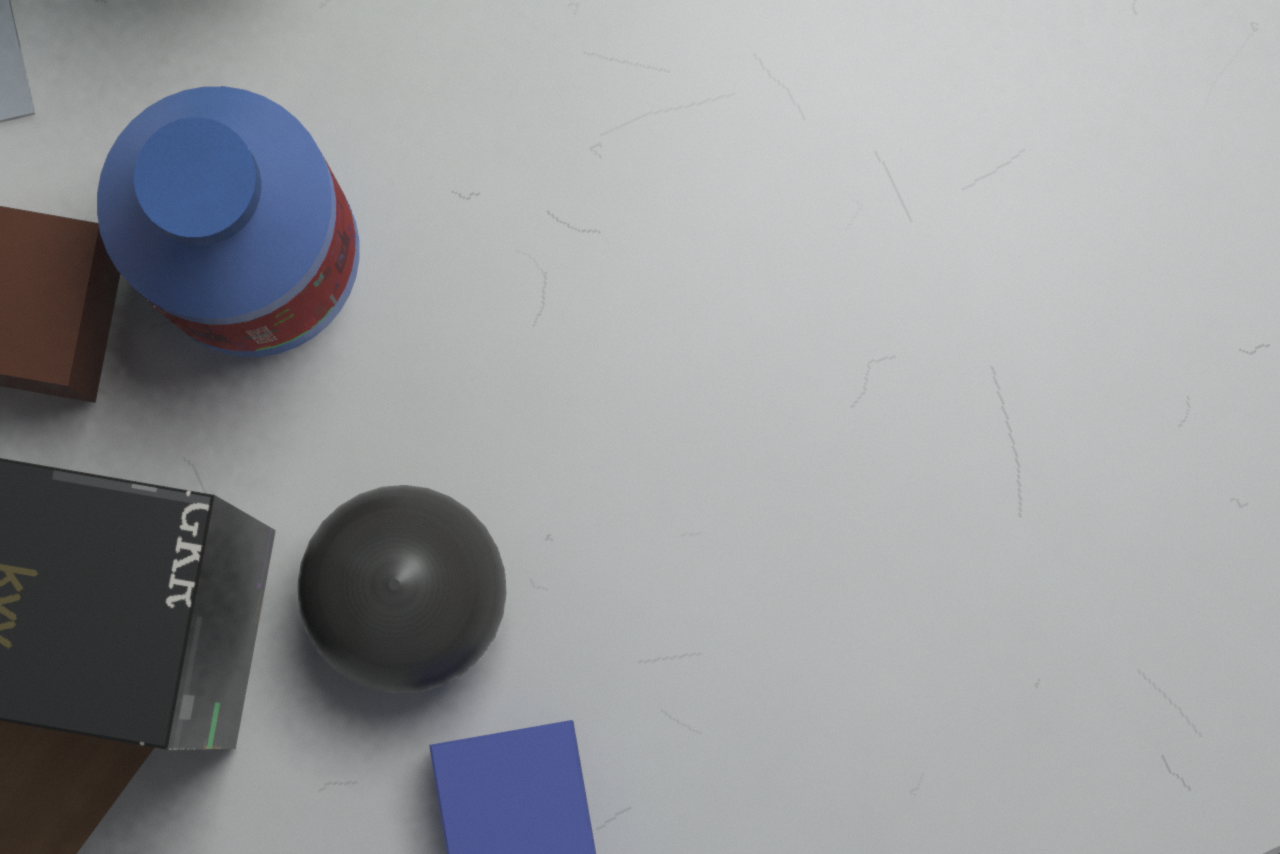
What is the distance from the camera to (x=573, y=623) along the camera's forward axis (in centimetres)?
92.4

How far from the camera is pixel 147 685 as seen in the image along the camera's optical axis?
0.788 metres

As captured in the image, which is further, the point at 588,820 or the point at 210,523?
the point at 588,820

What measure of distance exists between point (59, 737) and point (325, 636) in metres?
0.094

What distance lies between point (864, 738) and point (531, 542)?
0.355ft

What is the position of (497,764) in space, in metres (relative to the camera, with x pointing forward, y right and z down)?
(0.892, -0.039, 0.091)

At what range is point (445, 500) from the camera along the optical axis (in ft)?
2.916

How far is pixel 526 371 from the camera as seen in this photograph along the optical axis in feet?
3.055

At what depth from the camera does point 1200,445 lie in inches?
36.58

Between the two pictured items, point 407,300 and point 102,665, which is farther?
point 407,300

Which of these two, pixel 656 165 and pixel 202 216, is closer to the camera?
pixel 202 216

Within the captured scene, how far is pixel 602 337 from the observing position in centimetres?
93.2

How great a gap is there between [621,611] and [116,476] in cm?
14.7

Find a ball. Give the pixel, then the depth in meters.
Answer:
[401, 589], 0.869 meters

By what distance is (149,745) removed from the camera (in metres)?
0.787

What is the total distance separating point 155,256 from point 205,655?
0.334ft

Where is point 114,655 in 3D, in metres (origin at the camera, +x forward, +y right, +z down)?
(0.789, -0.126, 0.055)

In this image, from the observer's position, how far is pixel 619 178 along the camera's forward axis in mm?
937
